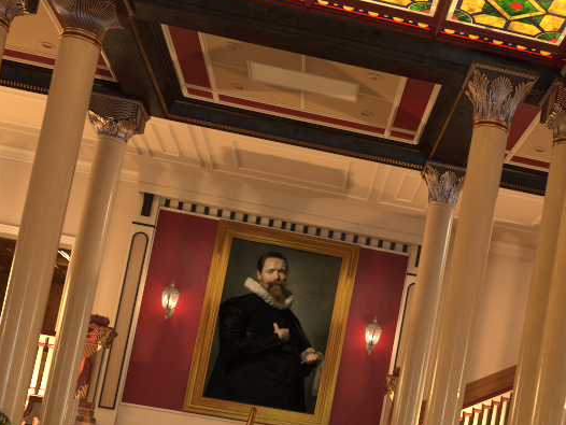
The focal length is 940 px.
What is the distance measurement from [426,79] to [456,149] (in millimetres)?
2011

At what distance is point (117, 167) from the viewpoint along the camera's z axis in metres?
12.6

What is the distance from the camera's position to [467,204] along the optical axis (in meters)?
9.09

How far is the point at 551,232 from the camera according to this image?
899cm

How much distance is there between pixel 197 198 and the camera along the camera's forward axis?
17.1 m

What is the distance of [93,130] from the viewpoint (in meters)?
15.8

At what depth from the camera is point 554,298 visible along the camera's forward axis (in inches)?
317

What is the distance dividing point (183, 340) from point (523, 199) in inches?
253

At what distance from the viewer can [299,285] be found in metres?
17.1

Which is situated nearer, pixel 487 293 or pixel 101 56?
pixel 101 56

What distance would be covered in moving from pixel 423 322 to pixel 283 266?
551 centimetres

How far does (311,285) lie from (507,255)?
374cm

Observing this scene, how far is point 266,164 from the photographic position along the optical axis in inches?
616

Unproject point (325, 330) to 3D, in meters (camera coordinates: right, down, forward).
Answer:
(0.75, 2.10, 16.85)

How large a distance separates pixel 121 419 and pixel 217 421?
1627mm

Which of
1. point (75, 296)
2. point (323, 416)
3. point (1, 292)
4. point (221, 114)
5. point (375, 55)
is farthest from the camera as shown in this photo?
point (1, 292)

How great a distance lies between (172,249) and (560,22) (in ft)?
32.4

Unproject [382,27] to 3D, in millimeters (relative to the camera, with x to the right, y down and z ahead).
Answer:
(965, -1793, 9623)

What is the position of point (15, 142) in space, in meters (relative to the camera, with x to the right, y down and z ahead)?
(-4.50, -1.09, 17.54)

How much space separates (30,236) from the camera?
900 cm

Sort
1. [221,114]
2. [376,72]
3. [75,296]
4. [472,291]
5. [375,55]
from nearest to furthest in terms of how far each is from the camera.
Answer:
[472,291]
[375,55]
[376,72]
[75,296]
[221,114]

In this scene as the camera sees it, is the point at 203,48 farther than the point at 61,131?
Yes

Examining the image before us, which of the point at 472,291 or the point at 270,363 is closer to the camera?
the point at 472,291
